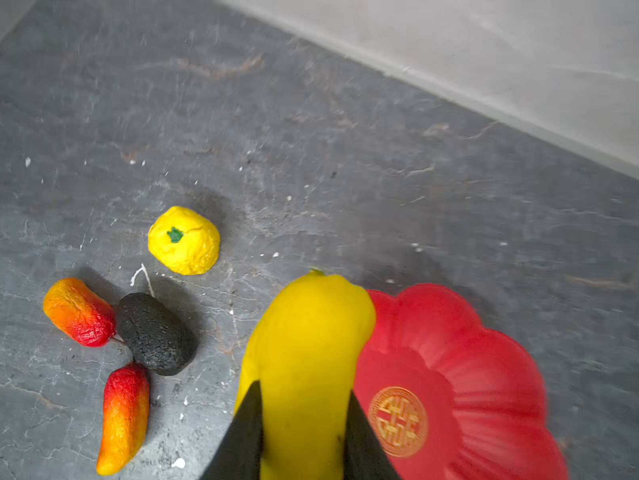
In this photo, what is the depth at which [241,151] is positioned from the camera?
0.334 metres

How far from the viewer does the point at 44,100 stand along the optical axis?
32.4cm

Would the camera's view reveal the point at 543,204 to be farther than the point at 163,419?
Yes

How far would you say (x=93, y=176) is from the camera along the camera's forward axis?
309mm

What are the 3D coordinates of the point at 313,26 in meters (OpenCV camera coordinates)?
(-0.010, -0.286, 0.383)

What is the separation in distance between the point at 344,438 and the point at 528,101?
1.471ft

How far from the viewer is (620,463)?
0.991ft

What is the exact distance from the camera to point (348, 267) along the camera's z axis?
316 mm

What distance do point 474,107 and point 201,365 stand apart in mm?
464

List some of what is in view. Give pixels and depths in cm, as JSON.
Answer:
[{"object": "long yellow fruit", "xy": [307, 332], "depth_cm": 8.2}]

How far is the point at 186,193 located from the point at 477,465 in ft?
1.341

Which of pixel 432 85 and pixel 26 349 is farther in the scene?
pixel 432 85

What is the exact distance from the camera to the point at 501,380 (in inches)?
10.80

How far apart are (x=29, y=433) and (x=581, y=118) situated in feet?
2.315

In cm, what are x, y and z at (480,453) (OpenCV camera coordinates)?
(15.7, 19.6, 27.5)

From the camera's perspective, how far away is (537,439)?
0.833 ft

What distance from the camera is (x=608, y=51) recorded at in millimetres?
304

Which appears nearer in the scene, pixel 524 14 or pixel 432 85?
pixel 524 14
